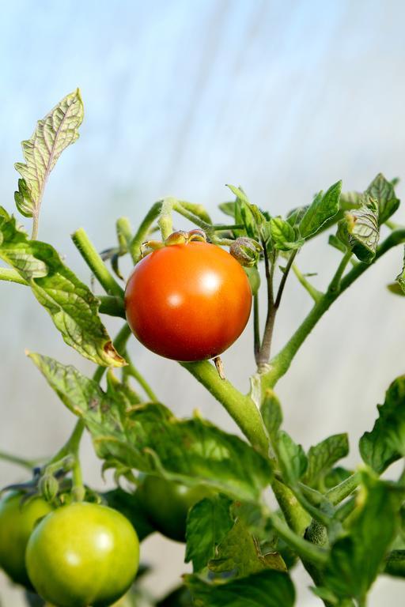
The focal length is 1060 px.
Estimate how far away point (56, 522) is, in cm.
50.4
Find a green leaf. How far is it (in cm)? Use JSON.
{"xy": [159, 437], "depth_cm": 37.1}
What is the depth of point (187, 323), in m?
0.432
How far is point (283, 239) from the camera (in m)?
0.440
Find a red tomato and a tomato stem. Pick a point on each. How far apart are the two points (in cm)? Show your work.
Red tomato: pixel (188, 300), depth ≈ 43.2 cm
Tomato stem: pixel (96, 263), depth ≈ 46.7 cm
Difference in the image plane ≈ 4.5 cm
Depth difference = 46.7 − 43.2 = 3.5 cm
Total distance = √(difference in the image plane² + depth difference²) = √(4.5² + 3.5²) = 5.7 cm
